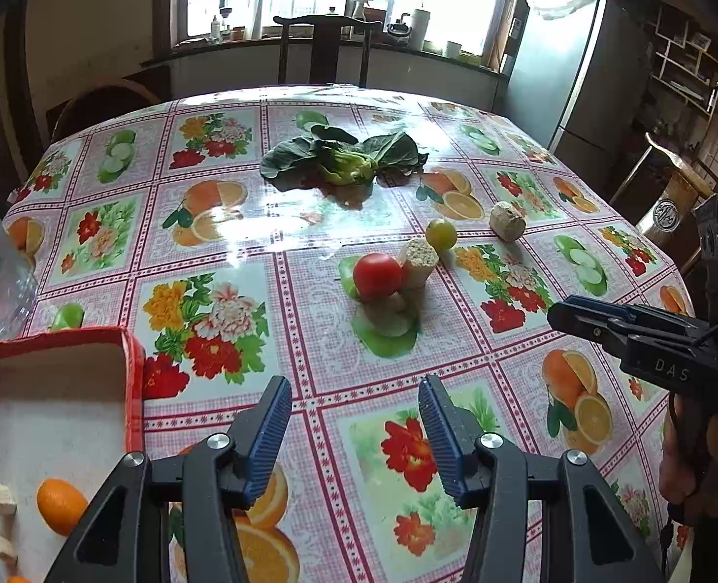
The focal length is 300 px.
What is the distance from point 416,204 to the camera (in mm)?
292

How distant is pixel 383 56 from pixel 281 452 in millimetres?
1578

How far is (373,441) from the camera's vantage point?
0.149 m

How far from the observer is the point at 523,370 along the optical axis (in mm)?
190

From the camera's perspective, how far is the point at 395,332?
0.196 metres

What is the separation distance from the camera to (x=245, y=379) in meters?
0.160

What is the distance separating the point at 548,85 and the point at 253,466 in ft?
5.611

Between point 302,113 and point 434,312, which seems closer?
point 434,312

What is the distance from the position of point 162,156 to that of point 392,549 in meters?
0.402

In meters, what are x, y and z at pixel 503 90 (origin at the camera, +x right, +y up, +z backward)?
(0.829, 1.164, -1.322)

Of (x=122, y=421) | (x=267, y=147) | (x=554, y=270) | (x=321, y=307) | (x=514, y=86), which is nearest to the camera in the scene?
(x=122, y=421)

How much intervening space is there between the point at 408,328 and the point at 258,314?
99 mm

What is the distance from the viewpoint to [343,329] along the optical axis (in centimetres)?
19.2

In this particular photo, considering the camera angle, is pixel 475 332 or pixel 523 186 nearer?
pixel 475 332

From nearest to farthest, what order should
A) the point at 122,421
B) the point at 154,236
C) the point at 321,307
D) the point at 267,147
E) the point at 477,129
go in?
the point at 122,421 → the point at 321,307 → the point at 154,236 → the point at 267,147 → the point at 477,129

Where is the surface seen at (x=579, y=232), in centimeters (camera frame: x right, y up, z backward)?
(28.0, 7.7, -30.5)

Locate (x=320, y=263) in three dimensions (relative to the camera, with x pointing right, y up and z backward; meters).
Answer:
(-0.029, 0.021, -0.225)

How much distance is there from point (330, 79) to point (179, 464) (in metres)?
1.447

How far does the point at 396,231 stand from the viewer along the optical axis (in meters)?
0.262

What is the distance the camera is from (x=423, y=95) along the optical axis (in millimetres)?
1325

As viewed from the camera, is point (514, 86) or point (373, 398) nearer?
point (373, 398)

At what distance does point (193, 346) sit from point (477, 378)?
0.183 metres

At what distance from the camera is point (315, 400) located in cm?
16.0
